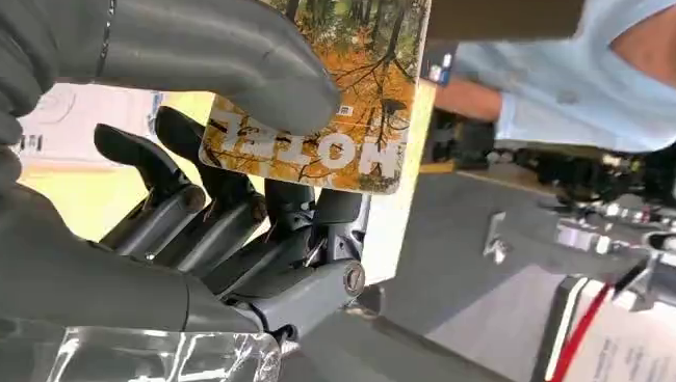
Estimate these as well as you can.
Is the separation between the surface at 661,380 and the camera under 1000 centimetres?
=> yes
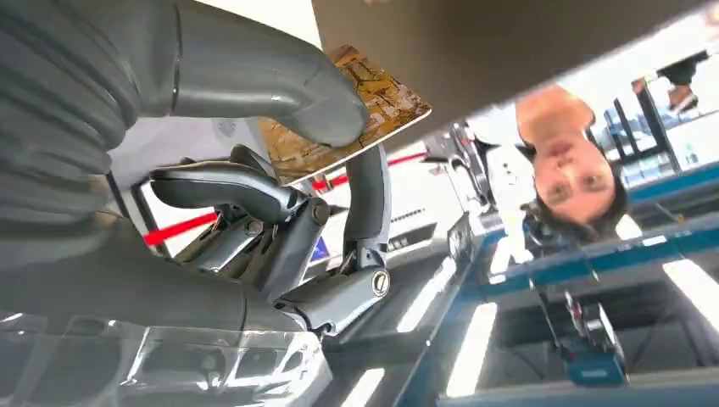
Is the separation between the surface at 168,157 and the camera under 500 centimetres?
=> yes
